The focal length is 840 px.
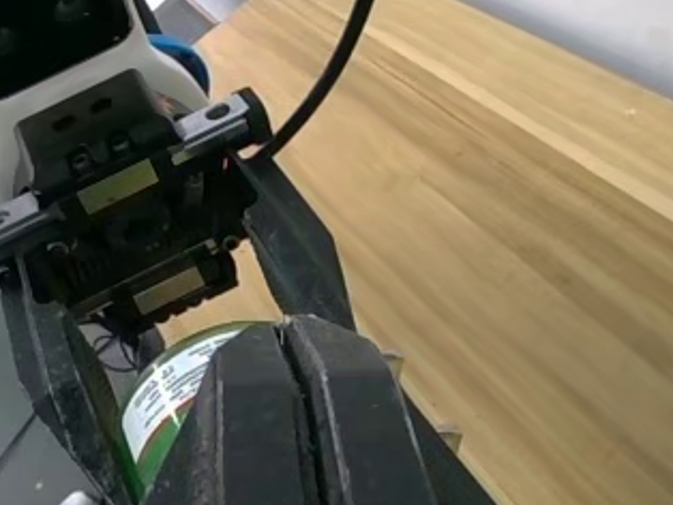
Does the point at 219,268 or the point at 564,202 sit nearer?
the point at 219,268

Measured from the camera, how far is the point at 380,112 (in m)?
0.542

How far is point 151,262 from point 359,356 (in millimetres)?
134

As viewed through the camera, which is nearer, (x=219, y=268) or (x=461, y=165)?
(x=219, y=268)

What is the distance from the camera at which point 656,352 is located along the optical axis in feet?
1.200

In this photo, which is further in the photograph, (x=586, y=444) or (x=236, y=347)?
(x=586, y=444)

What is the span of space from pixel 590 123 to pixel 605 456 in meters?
0.190

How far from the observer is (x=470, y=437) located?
1.225 feet

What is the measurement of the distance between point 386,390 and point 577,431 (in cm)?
30.0

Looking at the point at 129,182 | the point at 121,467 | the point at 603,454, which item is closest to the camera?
the point at 121,467

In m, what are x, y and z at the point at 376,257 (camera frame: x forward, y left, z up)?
(0.463, -0.020, -0.003)

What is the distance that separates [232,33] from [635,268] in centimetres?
42.3

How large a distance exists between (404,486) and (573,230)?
0.371m

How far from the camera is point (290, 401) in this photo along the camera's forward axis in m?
0.076

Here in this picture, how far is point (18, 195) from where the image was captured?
0.200 metres

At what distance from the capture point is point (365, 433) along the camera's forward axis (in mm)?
72

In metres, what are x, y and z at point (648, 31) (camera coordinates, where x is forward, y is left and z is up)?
(0.456, -0.158, 0.113)

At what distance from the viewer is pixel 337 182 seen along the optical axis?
1.686ft

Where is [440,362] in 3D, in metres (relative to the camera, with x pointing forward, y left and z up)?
(0.404, -0.047, -0.052)

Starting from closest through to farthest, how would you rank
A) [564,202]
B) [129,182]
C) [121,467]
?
[121,467], [129,182], [564,202]

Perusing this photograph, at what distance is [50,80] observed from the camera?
184 millimetres

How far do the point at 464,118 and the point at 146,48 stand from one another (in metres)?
0.335

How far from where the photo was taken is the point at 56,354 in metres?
0.166
